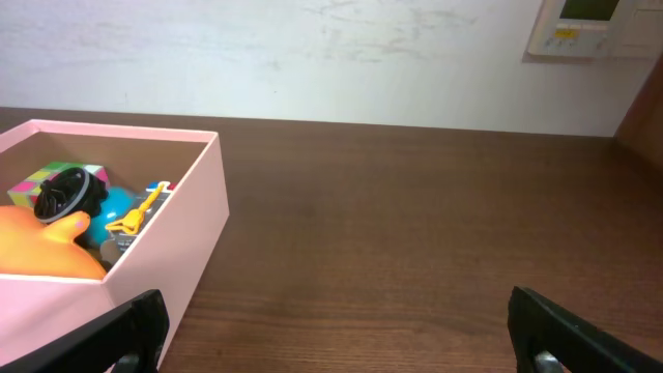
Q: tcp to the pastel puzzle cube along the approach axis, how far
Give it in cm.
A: 19.8 centimetres from the fingertips.
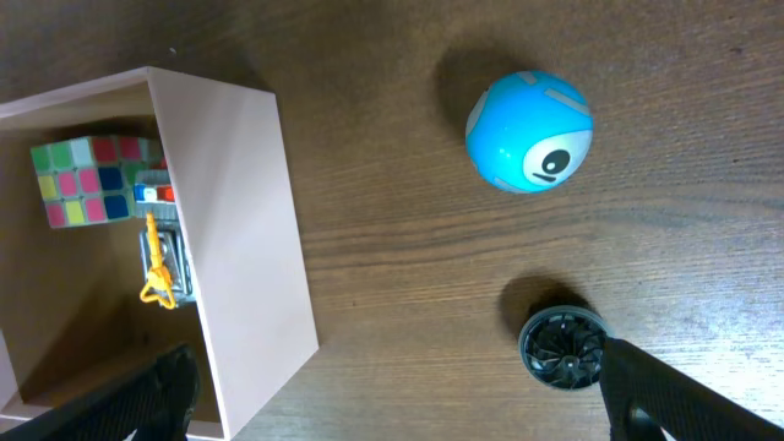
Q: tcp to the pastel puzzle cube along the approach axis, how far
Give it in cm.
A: 17.2 centimetres from the fingertips.
